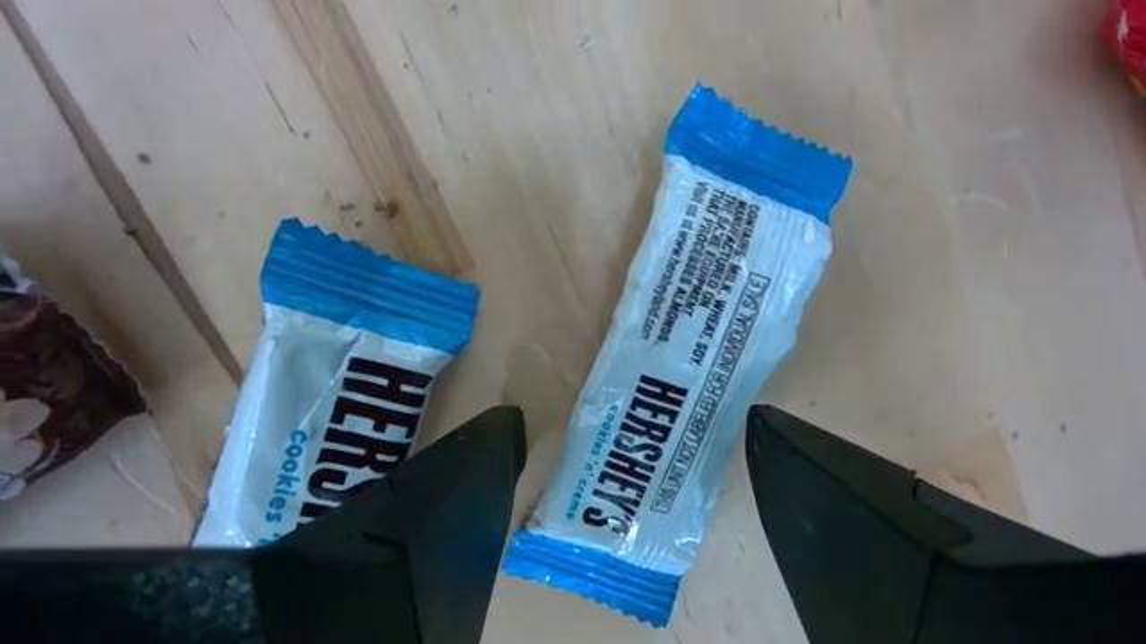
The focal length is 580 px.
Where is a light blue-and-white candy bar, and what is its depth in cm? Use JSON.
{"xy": [690, 430], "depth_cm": 9.7}
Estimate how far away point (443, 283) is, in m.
0.094
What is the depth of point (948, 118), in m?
0.109
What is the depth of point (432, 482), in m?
0.073
